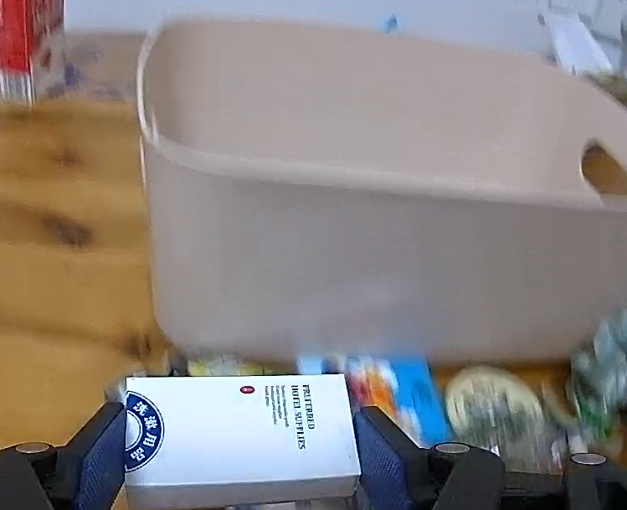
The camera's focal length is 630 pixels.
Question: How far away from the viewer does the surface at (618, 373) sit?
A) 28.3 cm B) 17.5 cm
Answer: A)

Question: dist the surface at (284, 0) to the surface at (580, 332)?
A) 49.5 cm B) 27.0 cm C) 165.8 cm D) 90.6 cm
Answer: A)

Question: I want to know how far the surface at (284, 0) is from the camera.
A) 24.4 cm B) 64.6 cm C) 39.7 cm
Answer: B)

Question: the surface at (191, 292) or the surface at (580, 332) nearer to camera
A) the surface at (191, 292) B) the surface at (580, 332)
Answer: A)

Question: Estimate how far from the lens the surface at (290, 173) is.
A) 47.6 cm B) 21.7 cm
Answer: B)

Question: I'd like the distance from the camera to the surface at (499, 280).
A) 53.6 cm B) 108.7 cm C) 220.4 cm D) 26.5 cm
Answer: D)

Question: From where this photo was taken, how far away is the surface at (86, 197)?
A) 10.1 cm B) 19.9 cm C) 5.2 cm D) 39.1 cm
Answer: D)

